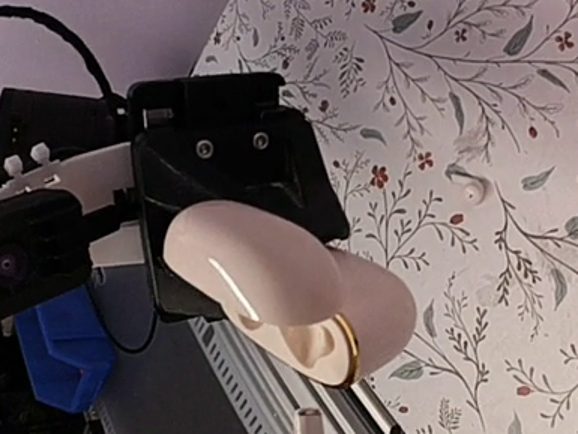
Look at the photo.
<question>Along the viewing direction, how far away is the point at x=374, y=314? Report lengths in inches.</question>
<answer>~4.2 inches.</answer>
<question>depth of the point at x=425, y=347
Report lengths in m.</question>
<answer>~0.371 metres.</answer>
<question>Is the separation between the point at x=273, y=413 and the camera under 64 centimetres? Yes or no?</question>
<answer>Yes.</answer>
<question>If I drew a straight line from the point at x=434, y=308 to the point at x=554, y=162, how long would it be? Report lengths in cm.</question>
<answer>~13.9 centimetres.</answer>
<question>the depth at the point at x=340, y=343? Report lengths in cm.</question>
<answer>~10.3 centimetres.</answer>
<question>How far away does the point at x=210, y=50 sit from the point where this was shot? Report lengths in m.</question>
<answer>~0.635 metres.</answer>
